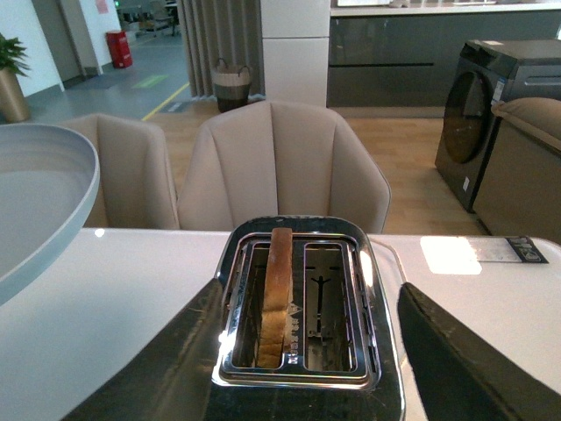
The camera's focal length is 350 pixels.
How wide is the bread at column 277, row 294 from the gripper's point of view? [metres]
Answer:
0.019 m
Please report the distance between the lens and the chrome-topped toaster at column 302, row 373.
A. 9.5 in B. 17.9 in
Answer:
A.
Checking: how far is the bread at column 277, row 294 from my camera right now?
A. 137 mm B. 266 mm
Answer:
B.
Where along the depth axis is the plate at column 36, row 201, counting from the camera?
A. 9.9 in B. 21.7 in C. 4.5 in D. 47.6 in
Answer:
A.
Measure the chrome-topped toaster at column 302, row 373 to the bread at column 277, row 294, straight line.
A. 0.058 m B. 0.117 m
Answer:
A.
